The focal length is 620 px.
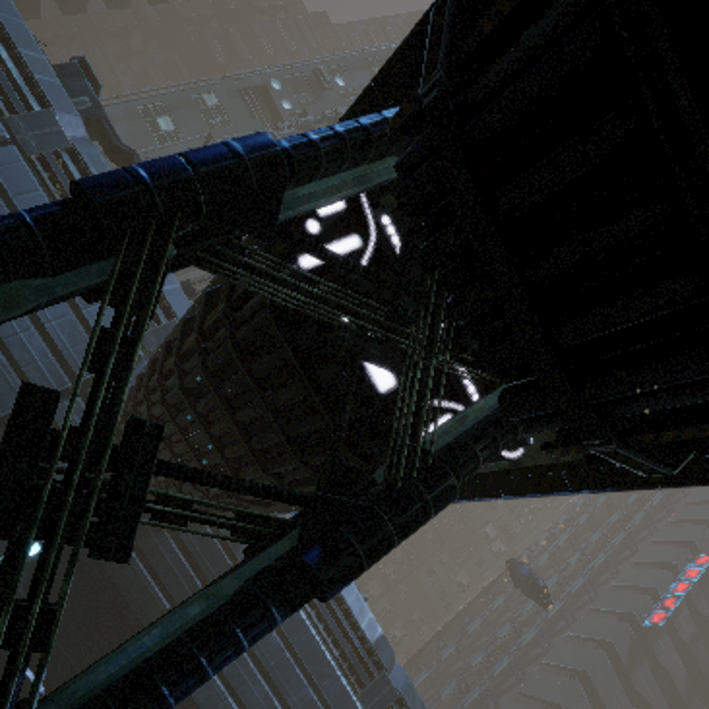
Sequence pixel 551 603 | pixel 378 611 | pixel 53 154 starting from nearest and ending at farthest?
pixel 53 154 < pixel 551 603 < pixel 378 611

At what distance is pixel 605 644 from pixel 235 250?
42531mm

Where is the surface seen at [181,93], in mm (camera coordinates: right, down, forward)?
(-8647, -12995, 35996)

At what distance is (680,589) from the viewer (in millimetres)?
39367

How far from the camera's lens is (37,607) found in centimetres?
326

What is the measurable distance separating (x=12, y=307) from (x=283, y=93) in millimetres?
37434

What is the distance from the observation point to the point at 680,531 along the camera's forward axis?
45693mm

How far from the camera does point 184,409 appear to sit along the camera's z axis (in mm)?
10998

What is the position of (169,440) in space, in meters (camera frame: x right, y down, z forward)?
(-3.52, 1.78, 12.41)

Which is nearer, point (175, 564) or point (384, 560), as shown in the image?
point (175, 564)

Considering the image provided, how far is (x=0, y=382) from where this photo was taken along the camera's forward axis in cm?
1566

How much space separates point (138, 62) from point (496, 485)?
74461 mm

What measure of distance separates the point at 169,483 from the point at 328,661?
7383 millimetres

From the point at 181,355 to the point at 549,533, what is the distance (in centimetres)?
5060

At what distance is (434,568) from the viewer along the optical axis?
6220cm

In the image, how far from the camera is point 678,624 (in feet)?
133

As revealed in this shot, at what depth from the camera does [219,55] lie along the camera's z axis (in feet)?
237

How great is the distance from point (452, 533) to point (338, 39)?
59.7 m

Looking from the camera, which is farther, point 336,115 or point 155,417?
point 336,115

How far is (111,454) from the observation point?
3696 millimetres

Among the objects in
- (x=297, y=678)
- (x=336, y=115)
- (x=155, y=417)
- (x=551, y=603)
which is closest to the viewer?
(x=155, y=417)

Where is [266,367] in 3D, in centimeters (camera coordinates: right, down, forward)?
(-97, 21, 731)

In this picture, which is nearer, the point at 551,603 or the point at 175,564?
the point at 175,564
